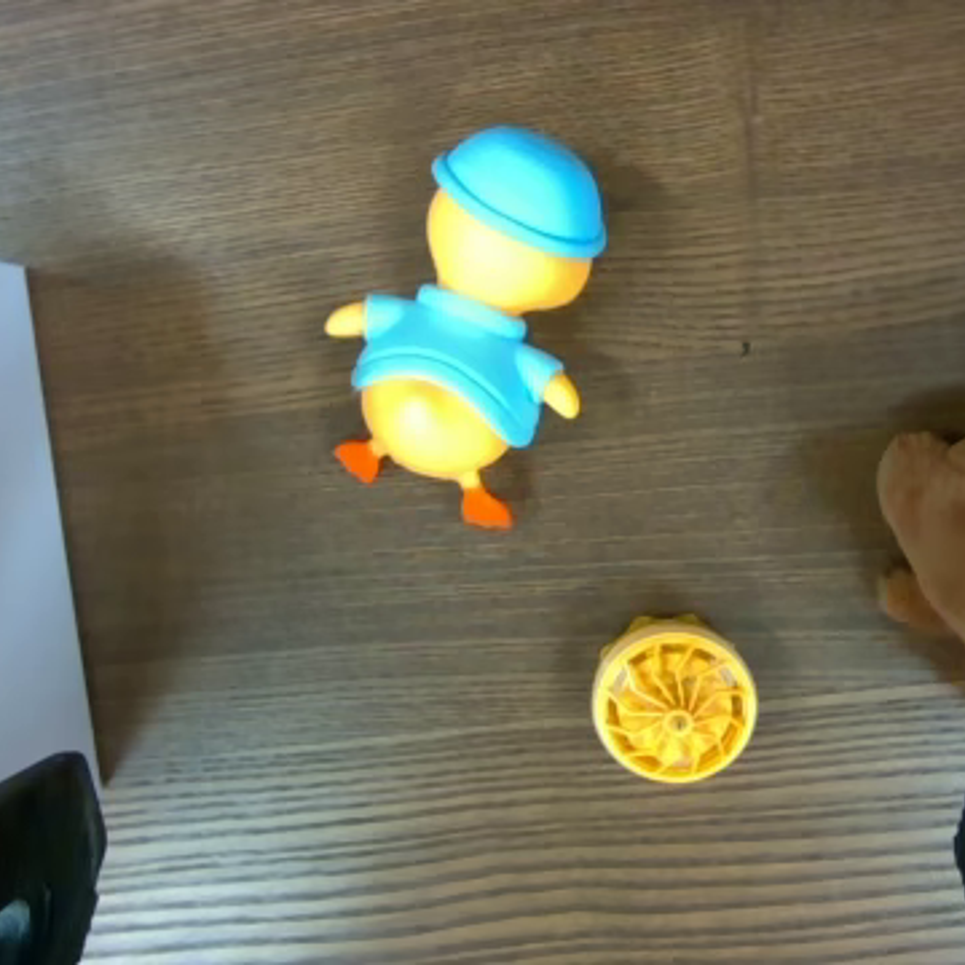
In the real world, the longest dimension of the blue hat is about 1.8 inches.
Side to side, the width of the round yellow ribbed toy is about 2.0 inches.
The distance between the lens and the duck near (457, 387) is 9.6 inches.
